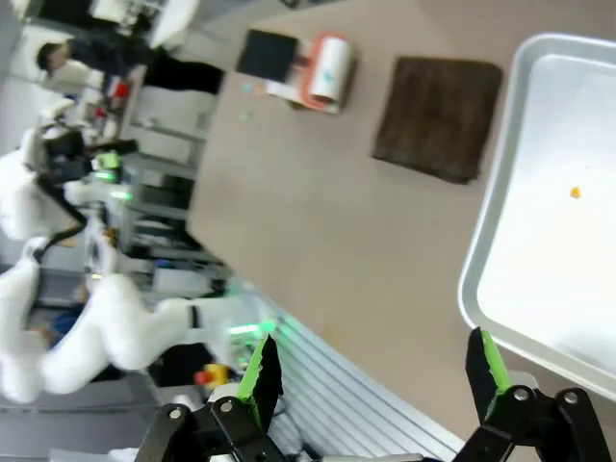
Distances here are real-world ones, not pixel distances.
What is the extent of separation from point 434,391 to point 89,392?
3.95 meters

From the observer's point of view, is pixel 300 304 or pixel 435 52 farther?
pixel 300 304

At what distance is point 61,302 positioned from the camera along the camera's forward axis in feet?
14.28

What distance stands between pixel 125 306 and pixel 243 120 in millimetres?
485

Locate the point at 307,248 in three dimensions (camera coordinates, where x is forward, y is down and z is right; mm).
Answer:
(578, 12, 8)

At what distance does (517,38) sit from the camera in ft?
1.09

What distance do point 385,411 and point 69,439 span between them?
10.817 feet

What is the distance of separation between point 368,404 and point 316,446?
0.19 meters

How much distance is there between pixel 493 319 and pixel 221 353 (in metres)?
0.69

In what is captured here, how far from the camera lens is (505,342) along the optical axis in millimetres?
312

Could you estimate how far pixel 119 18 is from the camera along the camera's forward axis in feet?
11.28

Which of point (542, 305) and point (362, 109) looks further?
point (362, 109)

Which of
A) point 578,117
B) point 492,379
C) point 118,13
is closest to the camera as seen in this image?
point 492,379

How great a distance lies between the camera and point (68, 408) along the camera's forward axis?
8.899ft

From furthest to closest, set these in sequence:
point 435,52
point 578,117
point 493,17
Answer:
1. point 435,52
2. point 493,17
3. point 578,117

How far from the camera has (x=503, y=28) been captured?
13.52 inches

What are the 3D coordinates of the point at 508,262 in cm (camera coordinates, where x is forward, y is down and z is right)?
(34.0, 2.3, 22.6)

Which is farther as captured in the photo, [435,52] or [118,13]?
[118,13]

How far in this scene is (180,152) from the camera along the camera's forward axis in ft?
10.62

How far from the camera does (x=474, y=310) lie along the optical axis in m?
0.36

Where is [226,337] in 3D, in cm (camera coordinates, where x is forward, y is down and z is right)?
(83.1, 23.6, -18.7)

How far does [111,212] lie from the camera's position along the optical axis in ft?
7.07

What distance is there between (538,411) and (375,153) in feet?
1.43
